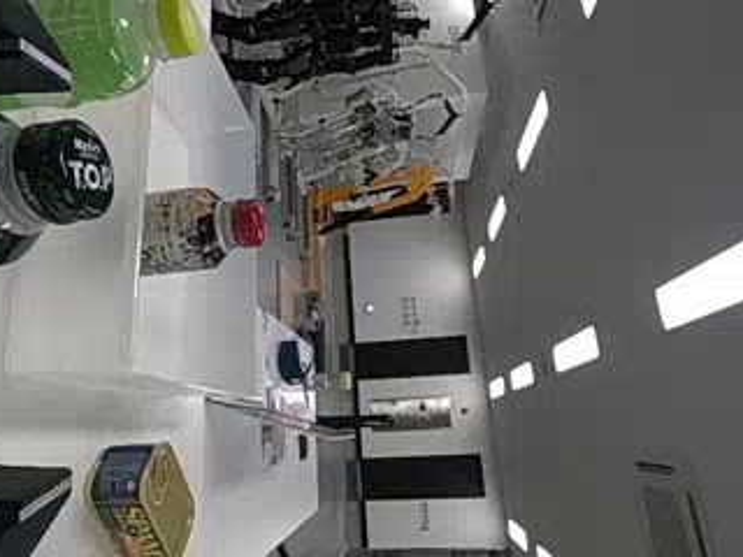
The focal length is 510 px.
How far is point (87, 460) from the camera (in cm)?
38.4
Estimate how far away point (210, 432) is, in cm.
90.6
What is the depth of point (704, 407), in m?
2.768
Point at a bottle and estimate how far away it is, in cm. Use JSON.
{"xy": [198, 226], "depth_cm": 37.9}
